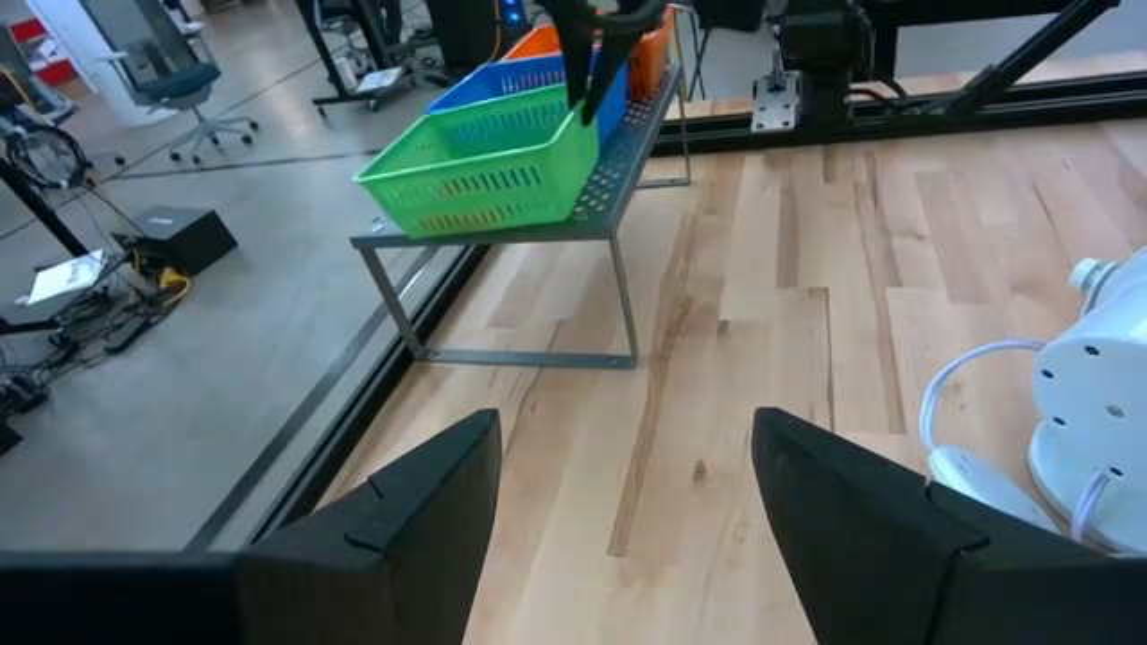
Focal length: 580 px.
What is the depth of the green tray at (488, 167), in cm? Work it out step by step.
True size ≈ 16.3 cm
Edges: (371, 193), (597, 144)
Size in pixels = √((597 − 371)² + (193 − 144)²) = 231 px
Depth = focal length × true size ÷ size in pixels = 580 × 16.3 ÷ 231 = 40.9 cm
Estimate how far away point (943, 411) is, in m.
0.377
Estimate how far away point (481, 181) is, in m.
0.383
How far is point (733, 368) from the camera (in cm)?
44.6
